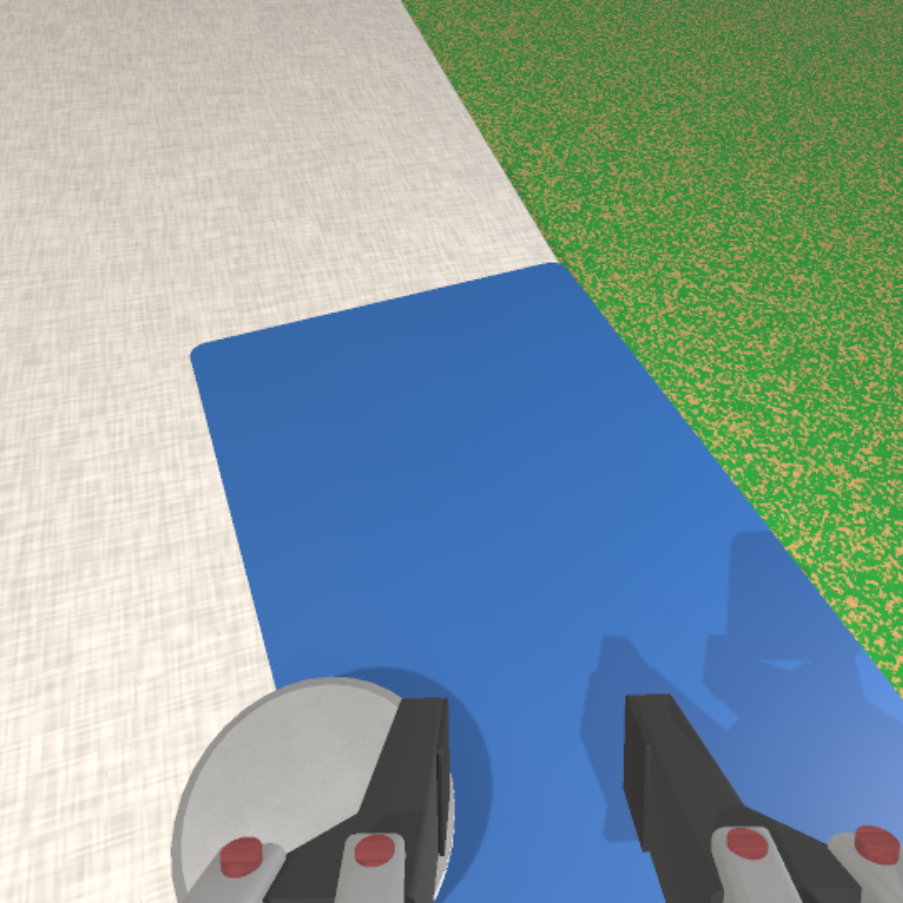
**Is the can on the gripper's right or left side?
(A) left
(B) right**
A

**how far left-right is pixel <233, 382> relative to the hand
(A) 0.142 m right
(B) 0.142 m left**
B

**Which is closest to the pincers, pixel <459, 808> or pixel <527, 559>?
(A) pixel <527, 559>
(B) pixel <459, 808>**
B

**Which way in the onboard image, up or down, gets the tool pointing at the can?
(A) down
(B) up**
A

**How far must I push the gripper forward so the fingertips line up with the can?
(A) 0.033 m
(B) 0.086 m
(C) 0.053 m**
B

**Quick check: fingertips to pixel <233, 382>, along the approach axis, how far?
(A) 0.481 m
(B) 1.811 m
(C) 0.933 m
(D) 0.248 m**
D

